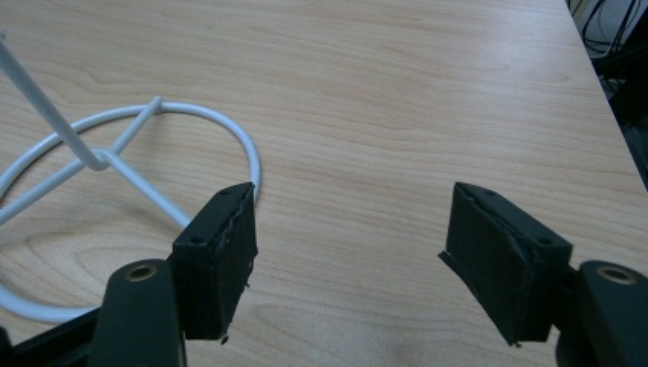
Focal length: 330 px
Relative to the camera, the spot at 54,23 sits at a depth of 29.2 centimetres.
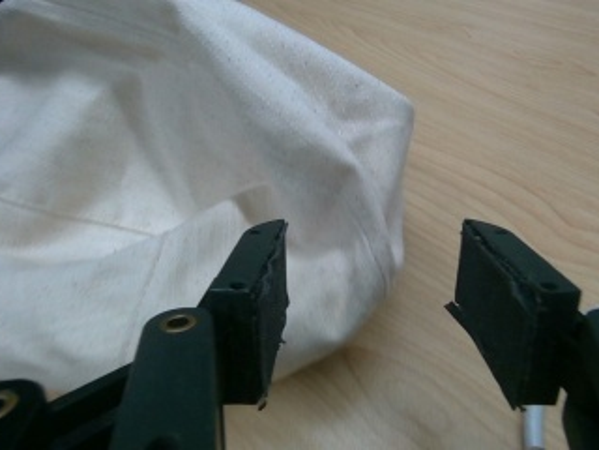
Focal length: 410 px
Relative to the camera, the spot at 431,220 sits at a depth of 19.2 centimetres.
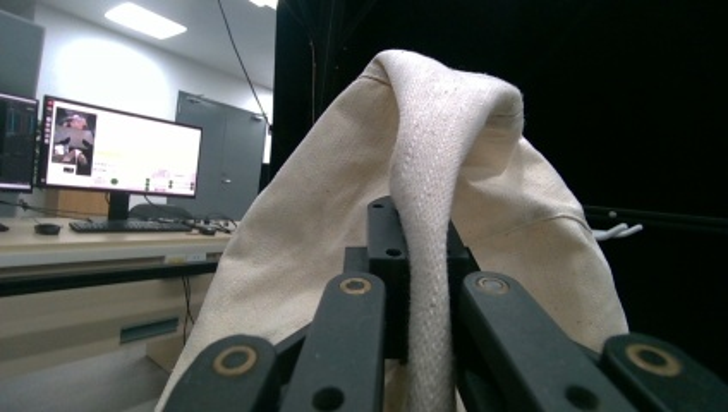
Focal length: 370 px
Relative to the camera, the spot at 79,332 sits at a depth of 125.4 centimetres.
